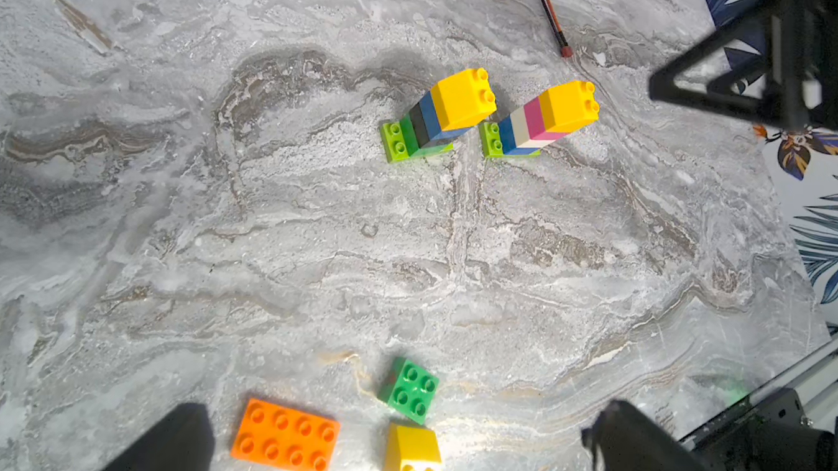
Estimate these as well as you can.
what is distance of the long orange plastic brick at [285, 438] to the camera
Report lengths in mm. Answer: 268 mm
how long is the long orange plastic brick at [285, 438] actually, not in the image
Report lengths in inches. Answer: 2.4 in
